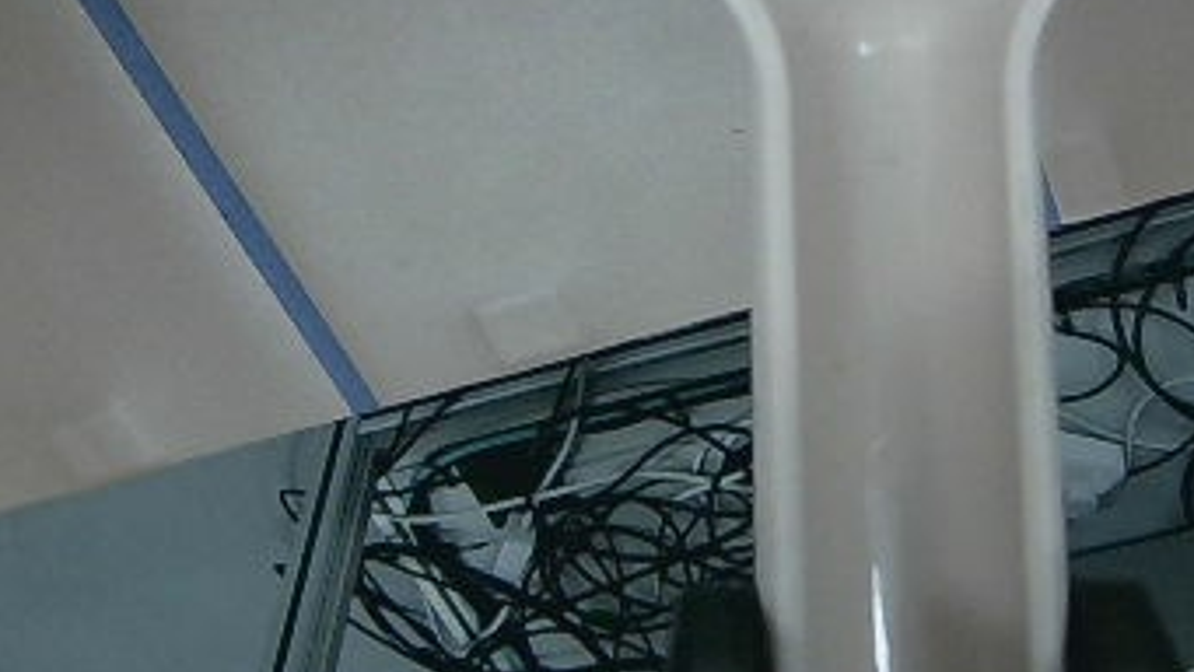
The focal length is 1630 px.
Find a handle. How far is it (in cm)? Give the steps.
Location: (908, 484)
Edges: (759, 450), (1053, 444)
Apparent span = √((1053 - 759)² + (450 - 444)²) = 294 px
Real span ≈ 3.0 cm
Distance = focal length · real span / apparent span = 1630 · 3.0 / 294 = 16.6 cm
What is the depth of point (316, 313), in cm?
55.1
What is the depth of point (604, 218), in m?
0.530
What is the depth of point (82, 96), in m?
0.498
